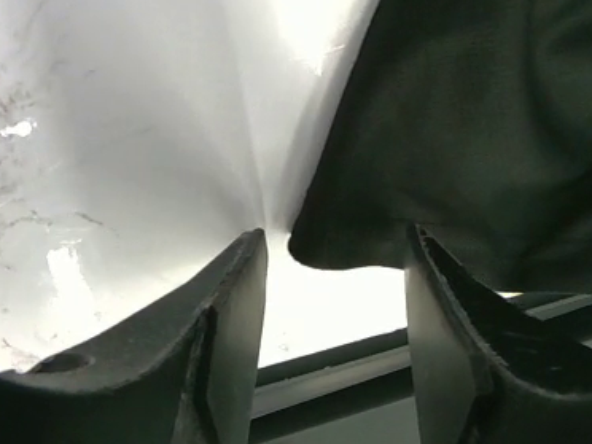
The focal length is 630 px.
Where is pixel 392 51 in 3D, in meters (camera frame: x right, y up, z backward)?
(0.021, 0.038, -0.134)

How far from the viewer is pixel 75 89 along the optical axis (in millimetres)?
121

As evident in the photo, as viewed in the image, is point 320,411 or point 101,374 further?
point 320,411

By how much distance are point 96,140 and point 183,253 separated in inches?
1.45

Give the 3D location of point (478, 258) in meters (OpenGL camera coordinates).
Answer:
(0.053, -0.010, -0.178)

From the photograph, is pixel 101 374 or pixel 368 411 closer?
pixel 101 374

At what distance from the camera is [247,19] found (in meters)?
0.12

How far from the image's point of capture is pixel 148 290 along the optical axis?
0.16m

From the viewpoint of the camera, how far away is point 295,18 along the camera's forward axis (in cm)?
12.5

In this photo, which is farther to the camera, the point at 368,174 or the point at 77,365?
the point at 368,174

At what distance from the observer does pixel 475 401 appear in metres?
0.07

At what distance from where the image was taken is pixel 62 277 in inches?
5.78

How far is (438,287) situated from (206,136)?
6.0 cm

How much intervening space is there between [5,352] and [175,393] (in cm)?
10.2

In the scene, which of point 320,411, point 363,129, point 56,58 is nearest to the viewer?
point 56,58

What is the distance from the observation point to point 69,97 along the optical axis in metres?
0.12

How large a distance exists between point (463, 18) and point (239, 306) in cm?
7.9

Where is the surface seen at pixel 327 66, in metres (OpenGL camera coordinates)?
(0.007, 0.034, -0.133)

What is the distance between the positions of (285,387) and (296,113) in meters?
0.10

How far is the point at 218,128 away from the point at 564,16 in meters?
0.09

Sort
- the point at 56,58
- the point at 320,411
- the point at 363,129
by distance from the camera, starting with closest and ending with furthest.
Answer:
the point at 56,58, the point at 363,129, the point at 320,411

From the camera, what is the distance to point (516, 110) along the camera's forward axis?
15.0cm

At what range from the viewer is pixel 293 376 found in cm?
19.6
